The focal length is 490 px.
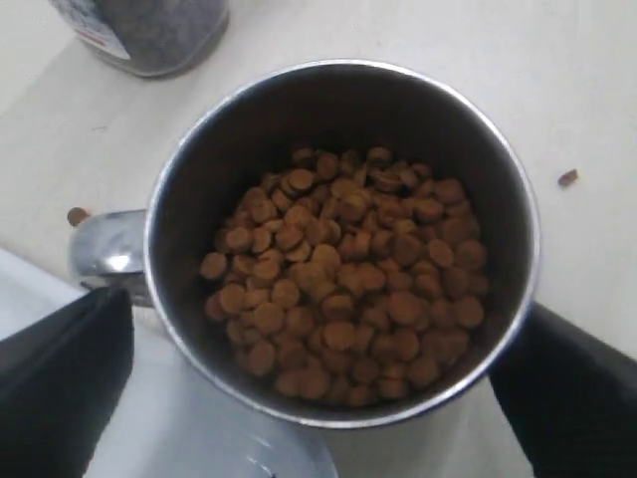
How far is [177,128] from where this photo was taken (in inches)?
8.39

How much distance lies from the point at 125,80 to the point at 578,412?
0.218 metres

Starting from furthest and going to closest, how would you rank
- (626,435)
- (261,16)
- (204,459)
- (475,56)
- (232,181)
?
(261,16) → (475,56) → (204,459) → (232,181) → (626,435)

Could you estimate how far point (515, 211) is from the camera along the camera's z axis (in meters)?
0.104

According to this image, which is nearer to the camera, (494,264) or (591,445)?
(591,445)

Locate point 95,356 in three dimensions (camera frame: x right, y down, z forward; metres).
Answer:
(-0.037, 0.023, 0.083)

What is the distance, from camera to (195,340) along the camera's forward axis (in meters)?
0.103

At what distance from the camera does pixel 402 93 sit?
0.388 feet

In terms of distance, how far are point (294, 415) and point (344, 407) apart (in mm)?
13

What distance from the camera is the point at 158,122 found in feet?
0.706

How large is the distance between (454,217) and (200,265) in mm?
65

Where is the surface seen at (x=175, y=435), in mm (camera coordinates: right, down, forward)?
(-48, 74, 167)

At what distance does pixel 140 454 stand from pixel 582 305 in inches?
6.16

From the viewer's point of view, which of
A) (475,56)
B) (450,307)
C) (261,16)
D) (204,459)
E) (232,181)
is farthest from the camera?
(261,16)

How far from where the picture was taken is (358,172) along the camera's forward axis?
0.434 ft

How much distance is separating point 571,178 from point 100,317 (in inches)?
6.50

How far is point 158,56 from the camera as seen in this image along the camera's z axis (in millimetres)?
208

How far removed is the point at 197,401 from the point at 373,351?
3.51 inches

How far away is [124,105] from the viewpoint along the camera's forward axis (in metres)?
0.221

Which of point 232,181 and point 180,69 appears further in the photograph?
point 180,69

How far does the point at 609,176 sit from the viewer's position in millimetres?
184

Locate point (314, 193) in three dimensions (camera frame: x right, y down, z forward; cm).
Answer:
(-0.1, -0.6, 13.1)

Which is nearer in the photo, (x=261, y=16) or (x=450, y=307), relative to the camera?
(x=450, y=307)
